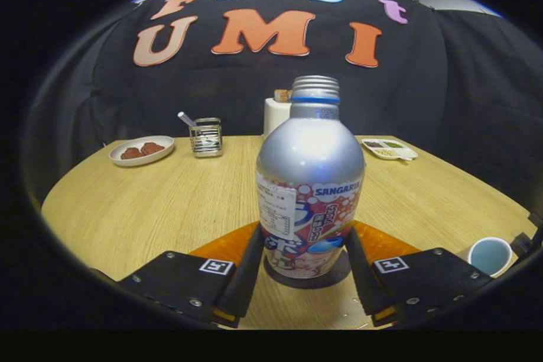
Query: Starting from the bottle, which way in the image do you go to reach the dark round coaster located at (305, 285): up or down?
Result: Down
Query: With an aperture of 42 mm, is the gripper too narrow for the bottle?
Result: Yes
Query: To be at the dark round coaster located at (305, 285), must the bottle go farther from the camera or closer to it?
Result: Farther
